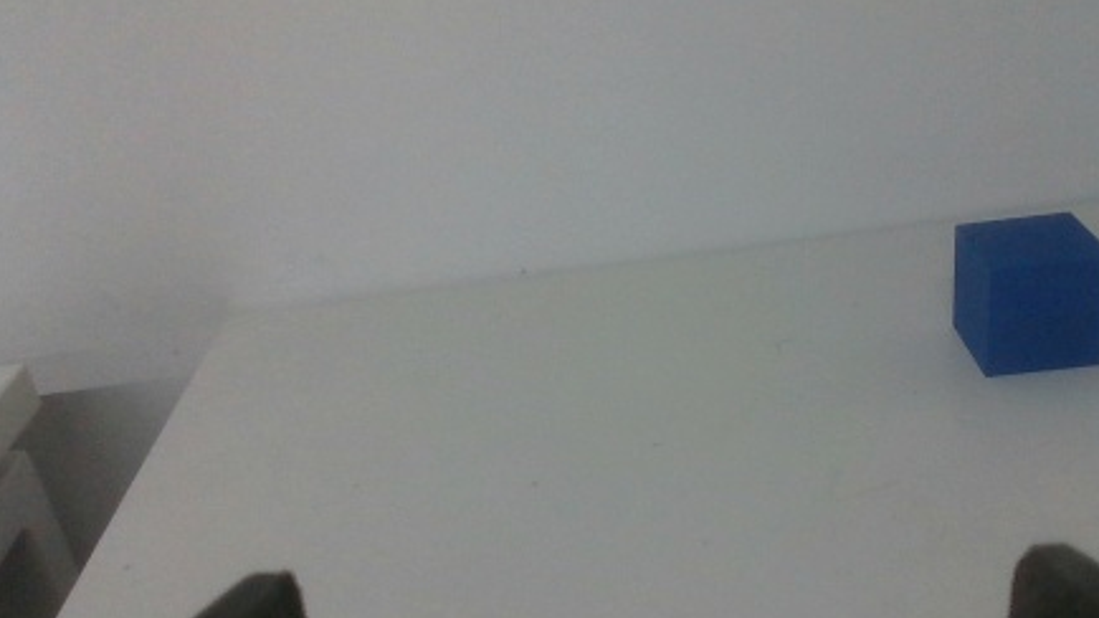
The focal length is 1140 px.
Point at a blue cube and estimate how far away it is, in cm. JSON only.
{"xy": [1034, 264], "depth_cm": 47.1}
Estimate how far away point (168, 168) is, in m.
0.63
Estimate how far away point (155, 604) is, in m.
0.43
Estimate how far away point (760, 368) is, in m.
0.53
